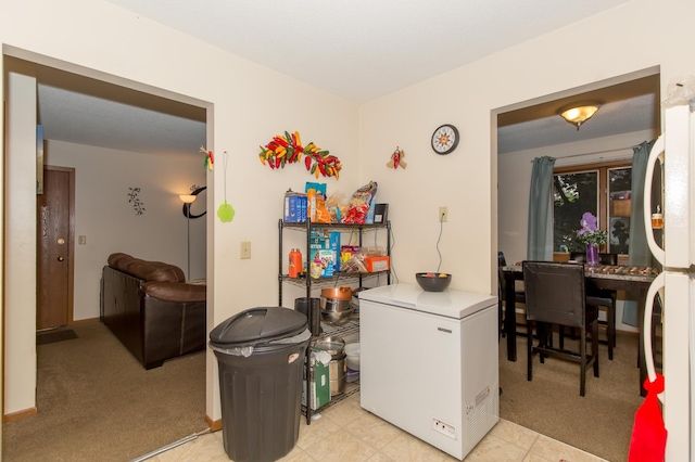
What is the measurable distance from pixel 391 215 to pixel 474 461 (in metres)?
1.75

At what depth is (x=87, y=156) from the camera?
461cm

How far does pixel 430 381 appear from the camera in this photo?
1933 mm

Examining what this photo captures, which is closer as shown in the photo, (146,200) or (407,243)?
(407,243)

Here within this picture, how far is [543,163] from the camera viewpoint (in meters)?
4.62

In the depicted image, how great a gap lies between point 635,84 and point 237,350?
3473 mm

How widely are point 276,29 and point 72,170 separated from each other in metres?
4.08

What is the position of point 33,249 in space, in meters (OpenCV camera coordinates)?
(-2.10, 0.13, 2.30)

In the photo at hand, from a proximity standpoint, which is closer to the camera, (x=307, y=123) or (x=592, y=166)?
(x=307, y=123)

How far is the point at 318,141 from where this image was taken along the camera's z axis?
2.74 metres

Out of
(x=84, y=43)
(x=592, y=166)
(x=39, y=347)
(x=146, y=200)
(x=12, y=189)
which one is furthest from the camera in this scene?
(x=146, y=200)

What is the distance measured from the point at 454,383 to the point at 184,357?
2624mm

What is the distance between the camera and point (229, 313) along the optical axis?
2.21 metres

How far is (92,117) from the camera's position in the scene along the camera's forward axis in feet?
11.6

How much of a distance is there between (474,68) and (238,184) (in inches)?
69.6

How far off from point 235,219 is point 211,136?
0.54 metres

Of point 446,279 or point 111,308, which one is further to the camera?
point 111,308

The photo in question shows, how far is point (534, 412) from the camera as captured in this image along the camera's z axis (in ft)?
7.63

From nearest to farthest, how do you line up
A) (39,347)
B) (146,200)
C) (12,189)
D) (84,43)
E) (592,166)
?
(84,43)
(12,189)
(39,347)
(592,166)
(146,200)

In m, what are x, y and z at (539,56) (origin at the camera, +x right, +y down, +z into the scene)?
(1.15, -1.04, 2.07)

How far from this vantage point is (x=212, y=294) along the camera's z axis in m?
2.15

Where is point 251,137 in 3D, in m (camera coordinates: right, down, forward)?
(-0.64, -0.63, 2.31)

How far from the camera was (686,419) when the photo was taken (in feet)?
3.77
